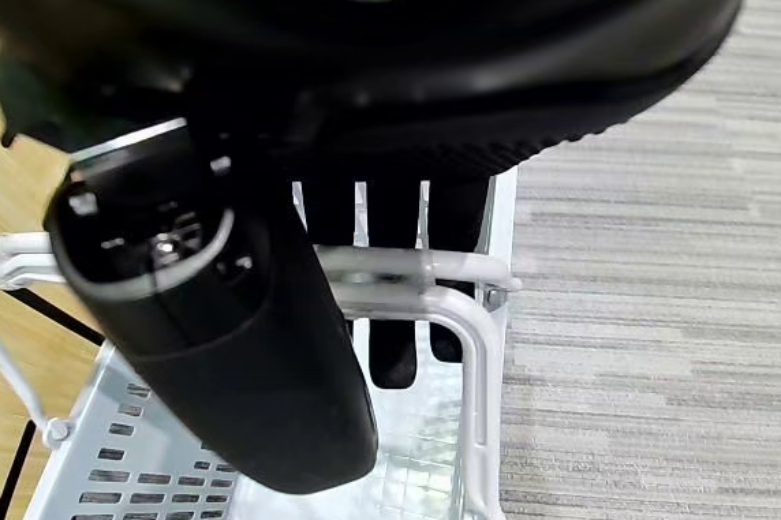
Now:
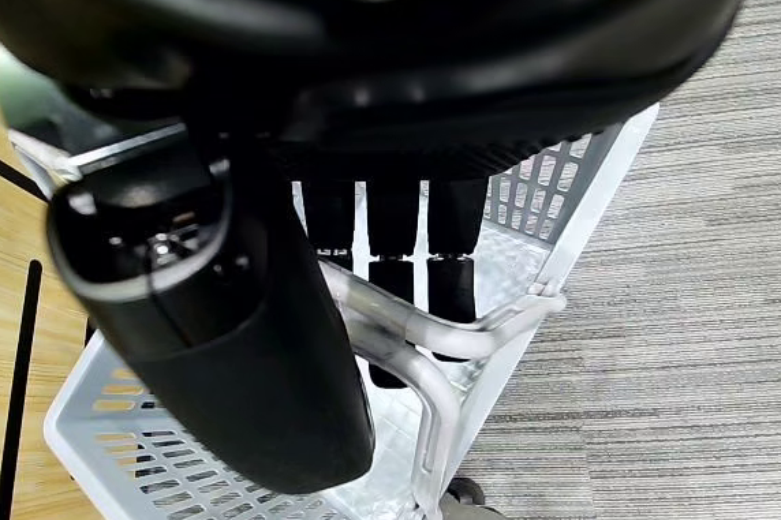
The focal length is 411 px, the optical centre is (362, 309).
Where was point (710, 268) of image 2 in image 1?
[669, 445]
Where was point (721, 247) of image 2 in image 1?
[680, 426]
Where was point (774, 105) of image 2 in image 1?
[730, 297]
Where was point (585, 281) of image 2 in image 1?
[552, 439]
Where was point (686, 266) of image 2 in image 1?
[647, 440]
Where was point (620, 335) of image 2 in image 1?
[583, 502]
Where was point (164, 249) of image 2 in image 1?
moved
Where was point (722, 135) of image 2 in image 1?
[683, 317]
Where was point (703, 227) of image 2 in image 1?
[664, 402]
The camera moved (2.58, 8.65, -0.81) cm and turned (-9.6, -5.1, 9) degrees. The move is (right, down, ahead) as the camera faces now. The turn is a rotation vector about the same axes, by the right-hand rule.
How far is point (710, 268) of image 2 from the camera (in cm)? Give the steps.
Match in image 1: (669, 445)
Lens distortion: small
With the camera's turn undone = (669, 445) rotated by (9.6, 5.1, -9) degrees = (732, 326)
Shift in y = 326 - 268 = 58 px
Pixels from centre = 326 - 309 = 17 px
Depth = (focal length × move down - pixels from centre × move ahead) / shift = (411 × 8.65 - 17 × (-0.81)) / 58 = (3555.15 - (-13.77)) / 58 = 3568.92 / 58 = 61.5 cm
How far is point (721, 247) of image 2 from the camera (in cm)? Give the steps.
Match in image 1: (680, 426)
Lens distortion: small
With the camera's turn undone = (680, 426) rotated by (9.6, 5.1, -9) degrees = (744, 305)
Shift in y = 305 - 247 = 58 px
Pixels from centre = 305 - 309 = -4 px
Depth = (focal length × move down - pixels from centre × move ahead) / shift = (411 × 8.65 - (-4) × (-0.81)) / 58 = (3555.15 - 3.24) / 58 = 3551.91 / 58 = 61.2 cm
